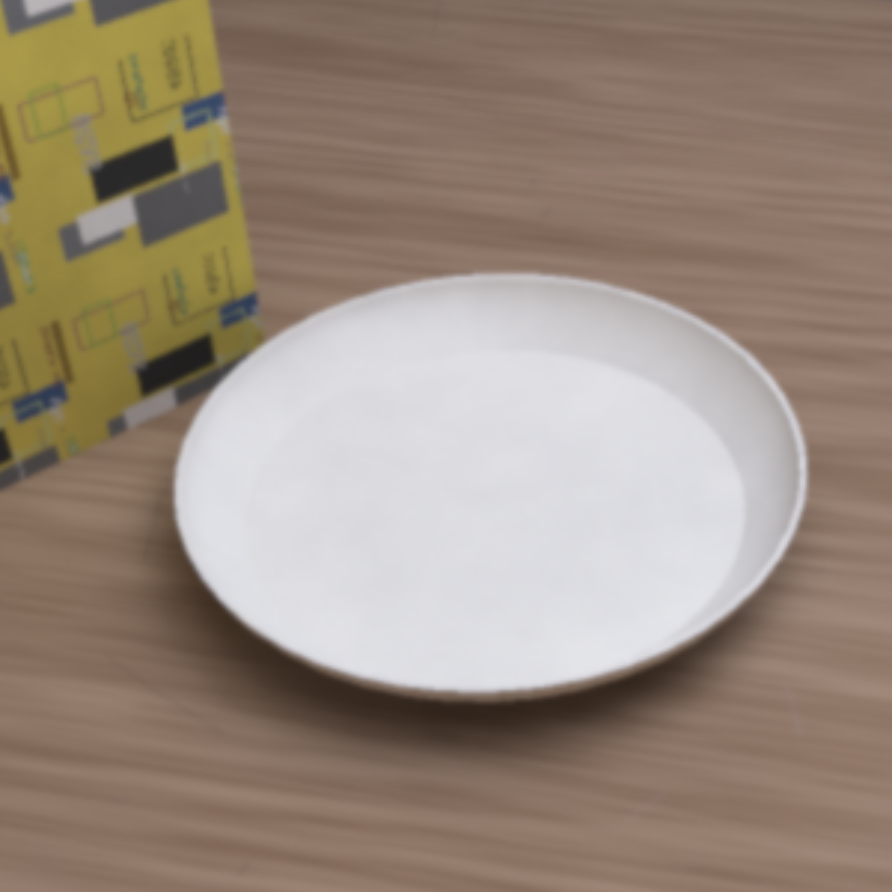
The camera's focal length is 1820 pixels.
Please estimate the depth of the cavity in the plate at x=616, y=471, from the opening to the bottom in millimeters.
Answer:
about 18 mm
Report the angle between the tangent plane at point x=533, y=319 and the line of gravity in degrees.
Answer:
about 45°
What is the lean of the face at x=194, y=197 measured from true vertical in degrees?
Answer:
about 0°
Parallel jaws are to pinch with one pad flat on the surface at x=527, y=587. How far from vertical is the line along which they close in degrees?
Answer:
about 0°
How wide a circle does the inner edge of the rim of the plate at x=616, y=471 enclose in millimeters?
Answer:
about 175 mm
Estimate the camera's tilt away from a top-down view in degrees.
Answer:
about 50°
